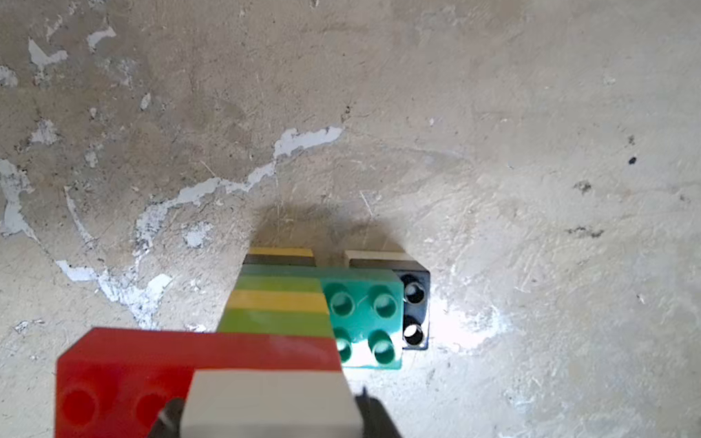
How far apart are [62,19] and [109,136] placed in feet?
0.20

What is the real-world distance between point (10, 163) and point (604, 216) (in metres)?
0.30

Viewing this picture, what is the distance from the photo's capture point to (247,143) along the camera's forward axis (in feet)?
0.75

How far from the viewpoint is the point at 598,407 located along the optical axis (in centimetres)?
26.6

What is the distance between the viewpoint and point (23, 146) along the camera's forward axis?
0.695 feet

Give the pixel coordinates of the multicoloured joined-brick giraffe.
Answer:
[280, 304]

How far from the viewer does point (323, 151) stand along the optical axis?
235 mm

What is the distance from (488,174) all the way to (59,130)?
0.723ft

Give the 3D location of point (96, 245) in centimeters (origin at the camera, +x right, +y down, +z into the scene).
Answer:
(-13.1, 1.3, 22.2)

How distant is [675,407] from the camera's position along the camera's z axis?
0.27m

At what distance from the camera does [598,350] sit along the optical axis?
0.865ft

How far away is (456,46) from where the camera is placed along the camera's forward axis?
240 mm

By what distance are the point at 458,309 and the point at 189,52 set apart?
18.4cm

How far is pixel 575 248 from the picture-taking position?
0.845 ft

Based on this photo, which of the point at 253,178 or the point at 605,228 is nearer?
the point at 253,178

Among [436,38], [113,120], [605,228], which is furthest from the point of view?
[605,228]

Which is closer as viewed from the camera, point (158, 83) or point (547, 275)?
point (158, 83)

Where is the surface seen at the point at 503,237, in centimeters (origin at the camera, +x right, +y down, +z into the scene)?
(7.4, 0.7, 25.2)
